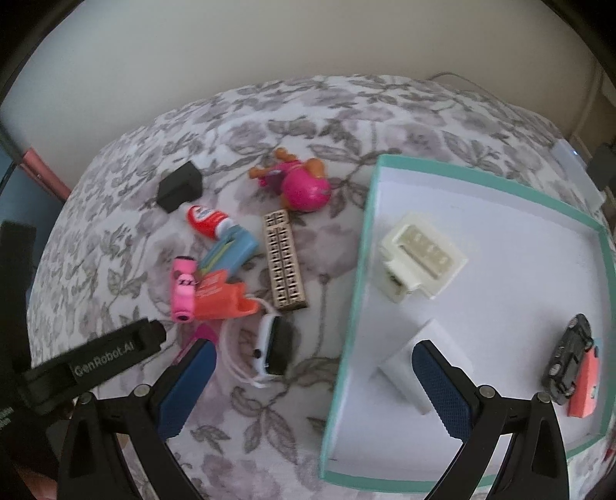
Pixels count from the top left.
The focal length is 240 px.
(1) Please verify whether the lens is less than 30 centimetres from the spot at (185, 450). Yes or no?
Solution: Yes.
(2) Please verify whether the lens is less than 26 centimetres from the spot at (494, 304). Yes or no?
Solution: Yes.
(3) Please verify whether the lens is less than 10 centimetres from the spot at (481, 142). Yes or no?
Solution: No.
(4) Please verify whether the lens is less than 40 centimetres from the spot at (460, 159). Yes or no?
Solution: Yes.
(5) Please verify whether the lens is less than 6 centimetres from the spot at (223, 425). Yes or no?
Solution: No.
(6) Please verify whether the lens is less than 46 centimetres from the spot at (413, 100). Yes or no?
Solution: Yes.
